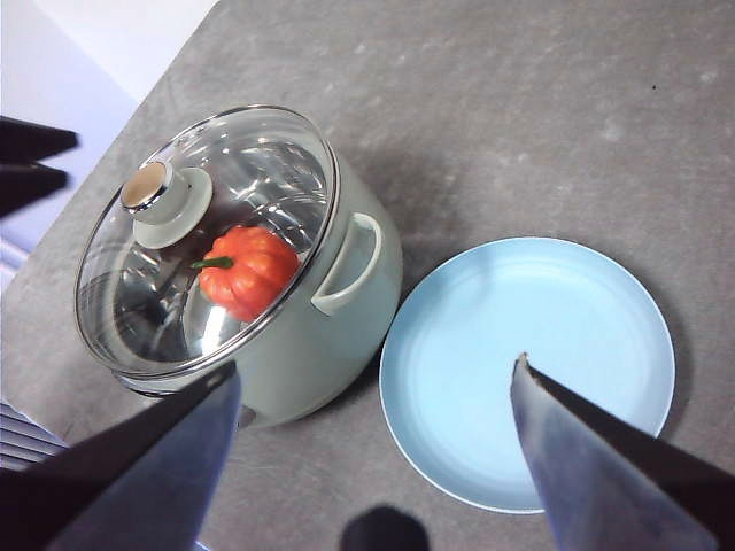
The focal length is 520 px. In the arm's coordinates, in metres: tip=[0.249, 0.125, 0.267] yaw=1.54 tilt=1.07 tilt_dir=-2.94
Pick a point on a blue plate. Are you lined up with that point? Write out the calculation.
Blue plate: pixel (549, 299)
Where the gripper would land if lowered straight down: (531, 547)
Gap right in the image ~ 0.044 m
Gap up in the image ~ 0.163 m
Image right, in the arm's axes = (cos(yaw), sin(yaw)) = (cos(1.54), sin(1.54)) = (0.031, 1.000)
Image up, in the arm's axes = (-sin(yaw), cos(yaw)) = (-1.000, 0.031)
Move = gap right * image right + gap up * image up = 0.044 * (0.031, 1.000) + 0.163 * (-1.000, 0.031) = (-0.162, 0.049) m
Target = tip + move = (0.249, 0.125) + (-0.162, 0.049) = (0.087, 0.174) m
Distance to move = sqrt((-0.162)**2 + 0.049**2) = 0.169 m
Lined up (within 0.02 m)? 0.169 >= 0.02, so no
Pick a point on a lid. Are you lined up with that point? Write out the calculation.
Lid: pixel (254, 165)
Where the gripper would land if lowered straight down: (531, 547)
Gap right in the image ~ -0.176 m
Gap up in the image ~ 0.301 m
Image right, in the arm's axes = (cos(yaw), sin(yaw)) = (cos(1.54), sin(1.54)) = (0.031, 1.000)
Image up, in the arm's axes = (-sin(yaw), cos(yaw)) = (-1.000, 0.031)
Move = gap right * image right + gap up * image up = -0.176 * (0.031, 1.000) + 0.301 * (-1.000, 0.031) = (-0.306, -0.167) m
Target = tip + move = (0.249, 0.125) + (-0.306, -0.167) = (-0.057, -0.042) m
Distance to move = sqrt((-0.306)**2 + (-0.167)**2) = 0.349 m
Lined up (within 0.02 m)? 0.349 >= 0.02, so no
